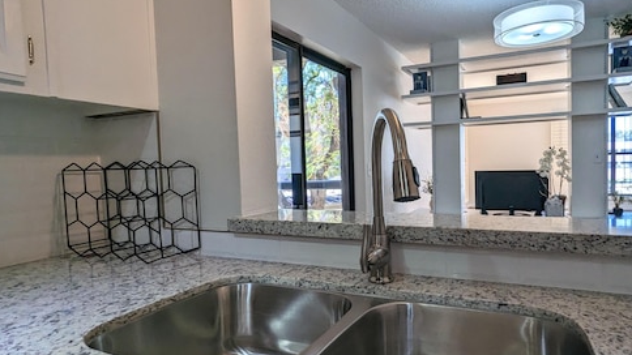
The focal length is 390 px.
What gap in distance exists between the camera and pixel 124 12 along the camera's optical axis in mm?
1281

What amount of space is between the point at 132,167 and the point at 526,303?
1283 mm

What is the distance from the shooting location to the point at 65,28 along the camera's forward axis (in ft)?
3.66

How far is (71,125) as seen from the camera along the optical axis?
1447mm

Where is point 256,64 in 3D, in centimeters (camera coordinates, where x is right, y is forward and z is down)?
(-19, 133, -38)

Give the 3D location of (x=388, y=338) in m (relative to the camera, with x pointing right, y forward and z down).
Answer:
(0.16, 0.84, 0.35)

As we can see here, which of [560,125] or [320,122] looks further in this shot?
[560,125]

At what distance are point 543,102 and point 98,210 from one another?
7638mm

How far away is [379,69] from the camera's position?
4.01 metres

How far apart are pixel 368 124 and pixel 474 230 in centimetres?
287

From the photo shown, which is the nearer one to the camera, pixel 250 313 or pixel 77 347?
pixel 77 347

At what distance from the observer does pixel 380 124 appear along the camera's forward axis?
0.90 metres

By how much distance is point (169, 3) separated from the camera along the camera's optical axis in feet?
4.43

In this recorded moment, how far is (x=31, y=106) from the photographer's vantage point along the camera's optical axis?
1306 millimetres

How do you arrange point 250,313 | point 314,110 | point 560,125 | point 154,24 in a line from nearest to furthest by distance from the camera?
point 250,313, point 154,24, point 314,110, point 560,125

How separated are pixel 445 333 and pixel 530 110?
7.58 meters

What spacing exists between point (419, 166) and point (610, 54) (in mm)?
2548

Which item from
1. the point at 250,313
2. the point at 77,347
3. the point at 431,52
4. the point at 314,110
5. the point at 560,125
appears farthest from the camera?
the point at 560,125

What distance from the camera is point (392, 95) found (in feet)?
14.6

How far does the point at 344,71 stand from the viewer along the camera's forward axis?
11.6ft

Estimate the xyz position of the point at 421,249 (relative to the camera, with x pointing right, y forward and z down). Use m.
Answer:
(0.27, 0.99, 0.19)

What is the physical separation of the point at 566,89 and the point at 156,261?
4425mm

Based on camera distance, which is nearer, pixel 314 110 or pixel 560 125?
pixel 314 110
